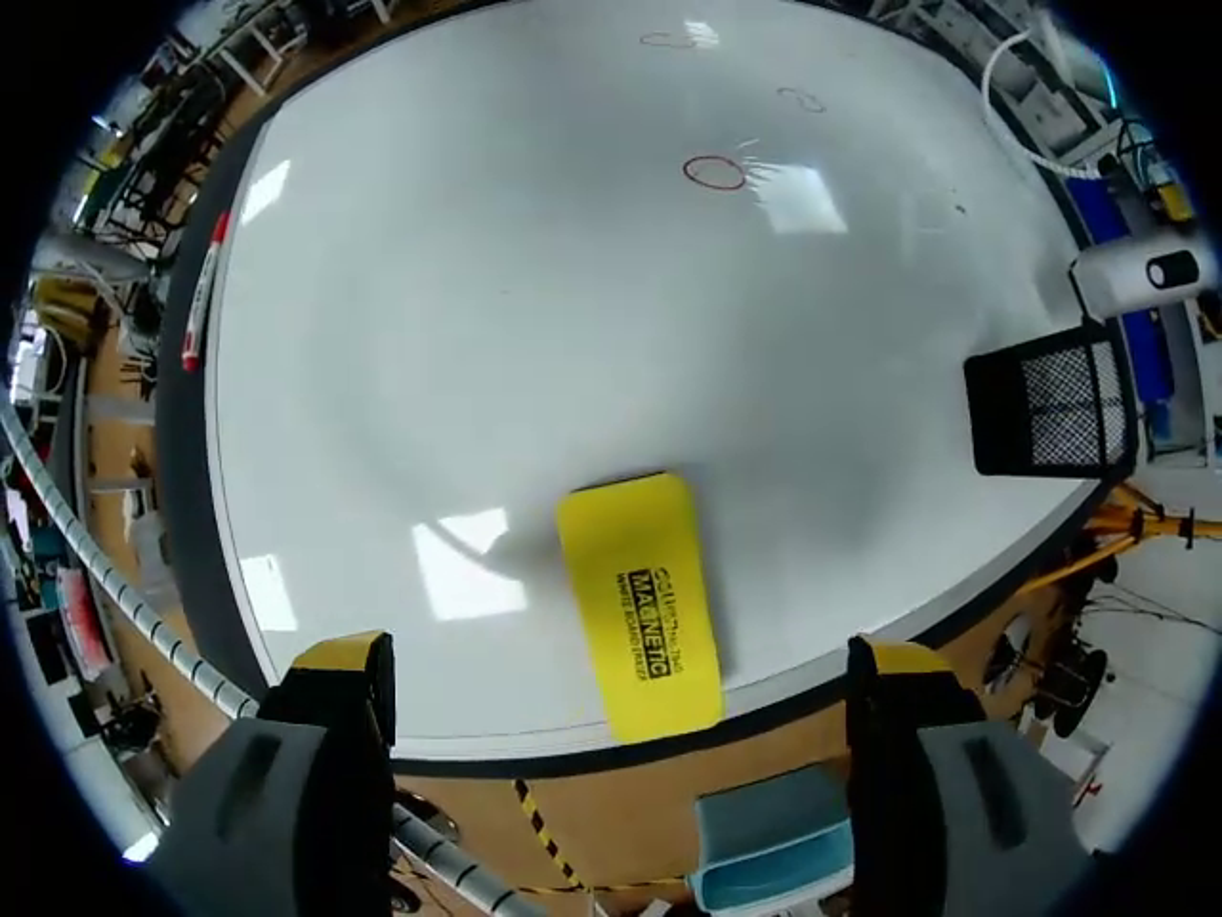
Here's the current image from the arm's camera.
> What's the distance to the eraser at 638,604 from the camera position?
141mm
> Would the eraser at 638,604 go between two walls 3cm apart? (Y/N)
N
